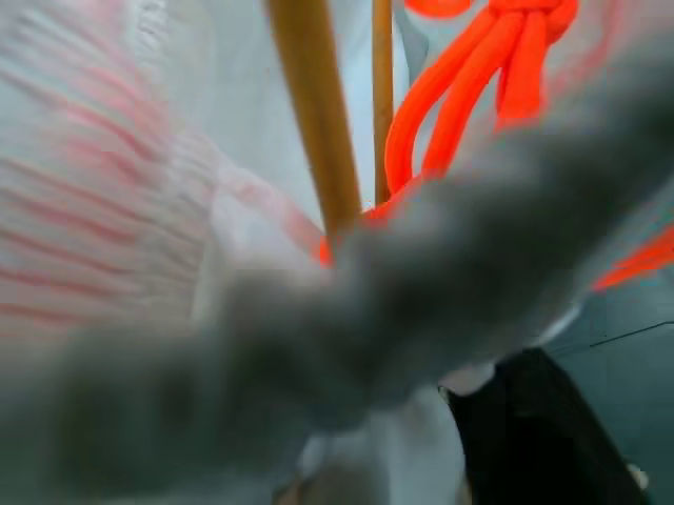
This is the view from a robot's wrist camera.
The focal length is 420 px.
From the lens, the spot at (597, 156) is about 2.4 inches away.
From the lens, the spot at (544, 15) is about 3.6 inches away.
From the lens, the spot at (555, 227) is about 2.4 inches away.
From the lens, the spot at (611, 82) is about 2.5 inches away.
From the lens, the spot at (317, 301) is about 3.1 inches away.
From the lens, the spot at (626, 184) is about 2.4 inches away.
